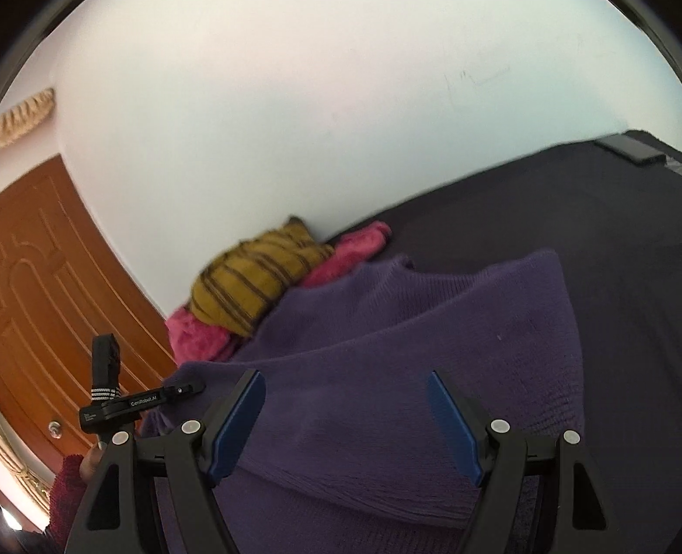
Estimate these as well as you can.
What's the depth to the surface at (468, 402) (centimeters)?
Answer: Looks like 7.9 centimeters.
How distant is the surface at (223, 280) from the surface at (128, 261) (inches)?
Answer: They're about 41.7 inches apart.
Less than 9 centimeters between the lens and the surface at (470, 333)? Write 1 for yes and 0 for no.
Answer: 0
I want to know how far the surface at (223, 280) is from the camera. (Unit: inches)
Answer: 18.0 inches from the camera.
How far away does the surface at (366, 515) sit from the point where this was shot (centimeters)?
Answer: Roughly 10.6 centimeters from the viewpoint.
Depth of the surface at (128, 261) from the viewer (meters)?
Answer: Somewhere near 1.053 meters.
